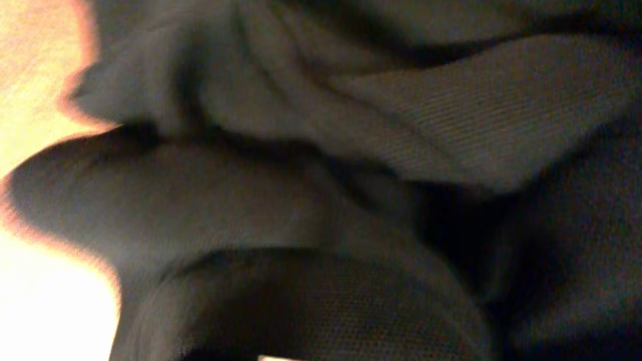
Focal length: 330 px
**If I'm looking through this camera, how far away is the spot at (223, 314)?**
7 centimeters

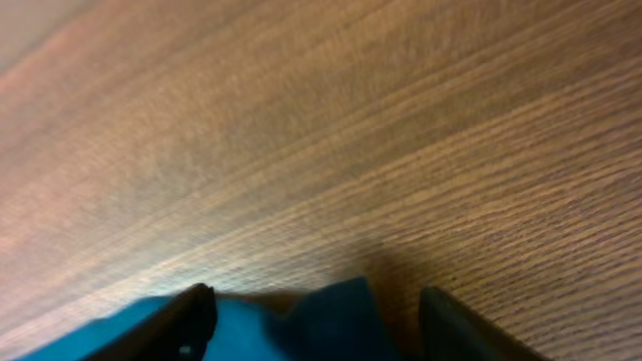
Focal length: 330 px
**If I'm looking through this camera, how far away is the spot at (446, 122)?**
13 centimeters

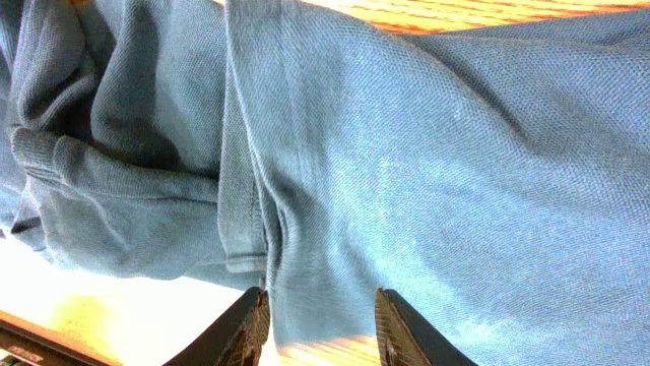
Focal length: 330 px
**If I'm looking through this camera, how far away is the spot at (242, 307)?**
8 centimeters

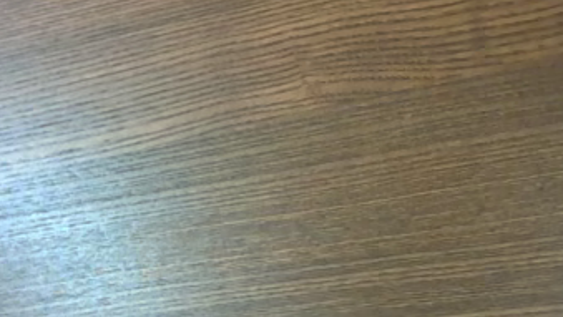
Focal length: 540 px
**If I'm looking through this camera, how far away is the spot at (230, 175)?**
23 centimeters

